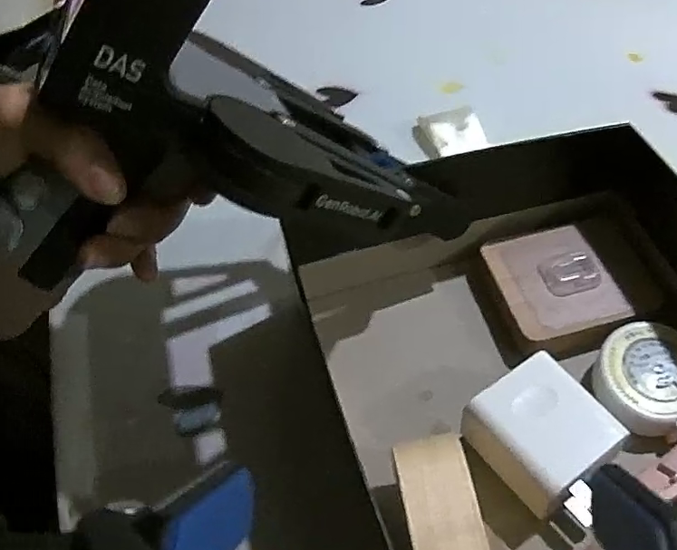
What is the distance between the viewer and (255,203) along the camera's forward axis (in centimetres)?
20.8

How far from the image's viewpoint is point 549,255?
313 millimetres

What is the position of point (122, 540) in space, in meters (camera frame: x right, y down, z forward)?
(-0.029, 0.034, 0.080)

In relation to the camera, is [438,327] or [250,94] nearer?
[250,94]

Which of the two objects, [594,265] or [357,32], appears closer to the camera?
[594,265]

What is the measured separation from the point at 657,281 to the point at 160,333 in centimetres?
24.4

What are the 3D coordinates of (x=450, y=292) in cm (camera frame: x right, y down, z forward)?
(5.4, 0.8, 32.4)

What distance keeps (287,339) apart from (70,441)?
115mm

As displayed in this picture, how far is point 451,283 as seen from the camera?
32.7 centimetres

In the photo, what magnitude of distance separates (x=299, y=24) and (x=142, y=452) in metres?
0.371

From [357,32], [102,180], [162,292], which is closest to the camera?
[102,180]

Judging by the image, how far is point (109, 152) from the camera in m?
0.211

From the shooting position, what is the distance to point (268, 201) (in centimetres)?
20.8

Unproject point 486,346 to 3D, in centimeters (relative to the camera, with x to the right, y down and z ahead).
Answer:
(6.7, 3.3, 30.2)

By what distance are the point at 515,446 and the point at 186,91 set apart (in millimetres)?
168

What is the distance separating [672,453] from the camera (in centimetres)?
23.7

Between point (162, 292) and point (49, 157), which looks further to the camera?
point (162, 292)

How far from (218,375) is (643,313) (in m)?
0.198

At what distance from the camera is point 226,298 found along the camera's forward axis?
0.337 m

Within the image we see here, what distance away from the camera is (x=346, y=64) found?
0.474 meters

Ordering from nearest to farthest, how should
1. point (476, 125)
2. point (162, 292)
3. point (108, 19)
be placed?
point (108, 19)
point (162, 292)
point (476, 125)

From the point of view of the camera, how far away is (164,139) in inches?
8.05

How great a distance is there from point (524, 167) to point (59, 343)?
0.812 feet
